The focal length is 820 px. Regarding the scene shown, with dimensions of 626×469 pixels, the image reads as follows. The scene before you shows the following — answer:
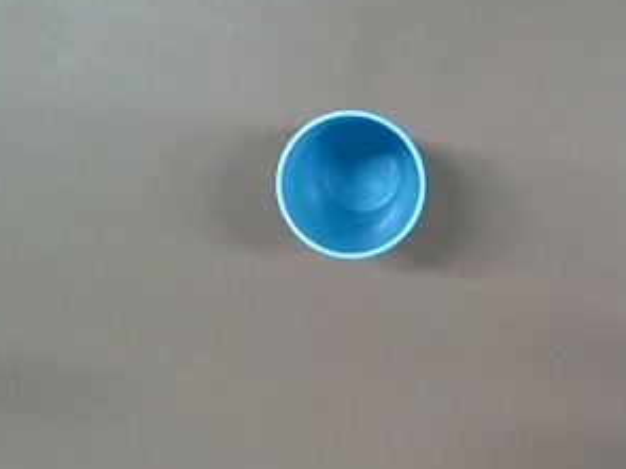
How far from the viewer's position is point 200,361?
57.9 centimetres

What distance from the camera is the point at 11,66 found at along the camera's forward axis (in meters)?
0.57

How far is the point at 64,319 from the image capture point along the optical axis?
0.59 meters

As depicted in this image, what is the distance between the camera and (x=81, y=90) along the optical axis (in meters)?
0.56

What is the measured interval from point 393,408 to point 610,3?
30.5cm

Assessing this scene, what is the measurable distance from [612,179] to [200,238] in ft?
0.91

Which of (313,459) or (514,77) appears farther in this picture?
(313,459)

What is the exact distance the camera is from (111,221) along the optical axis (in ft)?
1.88

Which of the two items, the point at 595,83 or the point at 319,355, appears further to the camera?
the point at 319,355

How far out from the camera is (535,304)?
1.774ft

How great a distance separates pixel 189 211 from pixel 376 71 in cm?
15.4

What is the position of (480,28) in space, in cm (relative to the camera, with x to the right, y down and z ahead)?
(10.8, -13.2, 52.3)

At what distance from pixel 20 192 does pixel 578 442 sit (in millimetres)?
413

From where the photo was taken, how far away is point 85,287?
58.3cm

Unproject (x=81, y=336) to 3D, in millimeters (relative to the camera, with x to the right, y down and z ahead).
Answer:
(-154, 70, 589)

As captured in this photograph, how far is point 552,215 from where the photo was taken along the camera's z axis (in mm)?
531

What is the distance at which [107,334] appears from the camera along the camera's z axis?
58.6 centimetres

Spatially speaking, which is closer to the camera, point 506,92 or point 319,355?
point 506,92

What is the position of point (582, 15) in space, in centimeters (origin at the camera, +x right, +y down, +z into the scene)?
(17.2, -14.0, 51.2)

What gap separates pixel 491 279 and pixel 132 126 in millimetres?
255

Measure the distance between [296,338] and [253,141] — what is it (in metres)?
0.14
